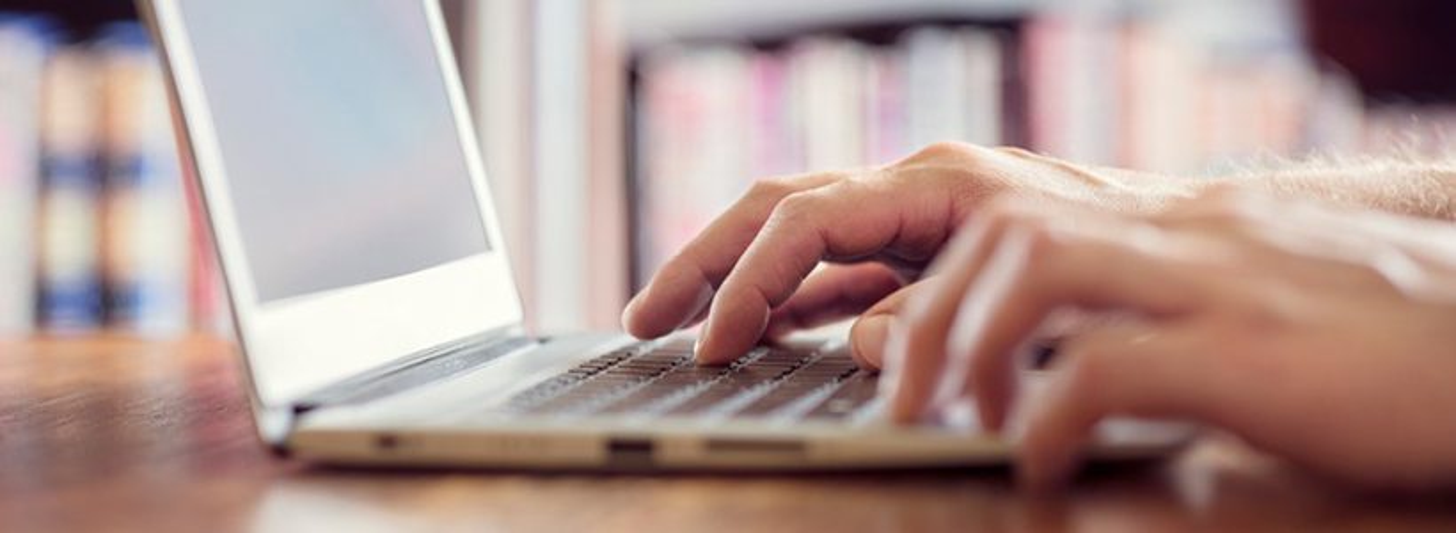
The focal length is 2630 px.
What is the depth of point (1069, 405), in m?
0.658
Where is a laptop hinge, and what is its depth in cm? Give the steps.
Position in the image: (416, 370)
Edge pixels: (293, 409), (537, 340)
Span in pixels = √((537 − 293)² + (409 − 340)²) = 254 px
Actual span ≈ 8.6 cm
Depth = focal length × actual span ÷ span in pixels = 2630 × 8.6 ÷ 254 = 89.0 cm
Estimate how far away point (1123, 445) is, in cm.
68.8
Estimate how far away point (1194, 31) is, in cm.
202.0
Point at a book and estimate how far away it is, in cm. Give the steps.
Position in the image: (141, 190)
Edge pixels: (126, 23), (151, 333)
Span in pixels = √((151 − 126)² + (333 − 23)²) = 311 px
Actual span ≈ 20.3 cm
Depth = focal length × actual span ÷ span in pixels = 2630 × 20.3 ÷ 311 = 171.7 cm
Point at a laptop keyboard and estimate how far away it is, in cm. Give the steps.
Position in the image: (702, 386)
Edge pixels: (506, 404), (872, 382)
Span in pixels = √((872 − 506)² + (404 − 382)²) = 367 px
Actual span ≈ 11.5 cm
Depth = focal length × actual span ÷ span in pixels = 2630 × 11.5 ÷ 367 = 82.4 cm
